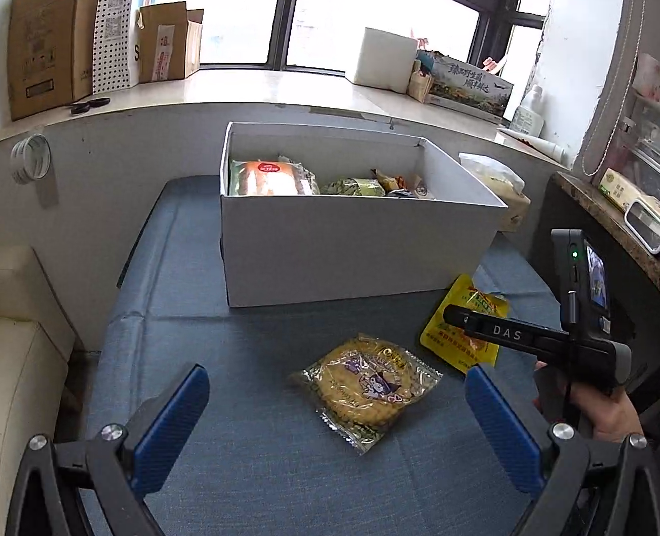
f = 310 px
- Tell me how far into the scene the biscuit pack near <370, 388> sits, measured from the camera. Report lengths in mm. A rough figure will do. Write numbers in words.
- two hundred twenty-seven millimetres
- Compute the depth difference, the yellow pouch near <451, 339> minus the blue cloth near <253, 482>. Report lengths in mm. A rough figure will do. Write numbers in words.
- one hundred ten millimetres
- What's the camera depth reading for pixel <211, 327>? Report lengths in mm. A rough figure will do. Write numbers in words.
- two hundred sixty-eight millimetres
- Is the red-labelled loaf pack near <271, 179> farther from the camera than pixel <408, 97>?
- no
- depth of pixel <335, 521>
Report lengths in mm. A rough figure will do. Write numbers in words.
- one hundred fifty-nine millimetres
